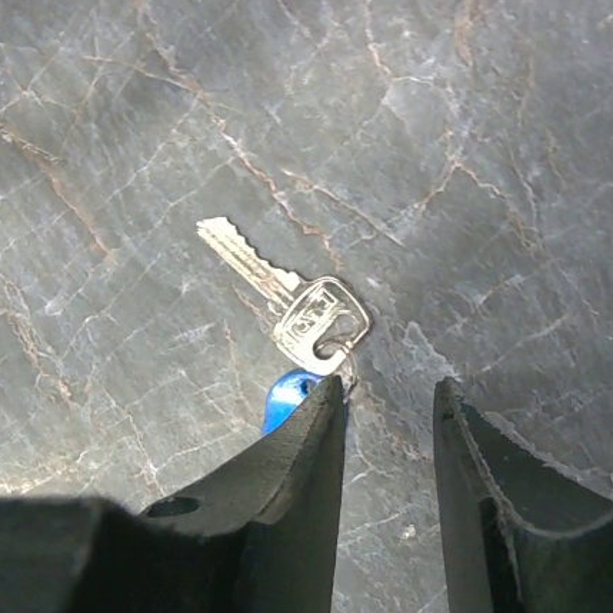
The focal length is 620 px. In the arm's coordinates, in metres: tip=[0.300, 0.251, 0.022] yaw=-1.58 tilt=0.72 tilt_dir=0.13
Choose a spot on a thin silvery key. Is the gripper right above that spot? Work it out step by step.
Thin silvery key: pixel (310, 303)
Where the gripper would land: (395, 371)
Offset right in the picture ≈ -0.022 m
Offset up in the picture ≈ 0.018 m
Picture right, in the arm's axes = (cos(yaw), sin(yaw)) = (cos(-1.58), sin(-1.58)) = (-0.009, -1.000)
Picture up, in the arm's axes = (-sin(yaw), cos(yaw)) = (1.000, -0.009)
Move = offset right × picture right + offset up × picture up = -0.022 × (-0.009, -1.000) + 0.018 × (1.000, -0.009) = (0.018, 0.022) m
New position = tip + move = (0.300, 0.251) + (0.018, 0.022) = (0.318, 0.273) m
Length of the move = √(0.018² + 0.022²) = 0.028 m
Lined up (within 0.02 m)? 0.028 ≥ 0.02, so no
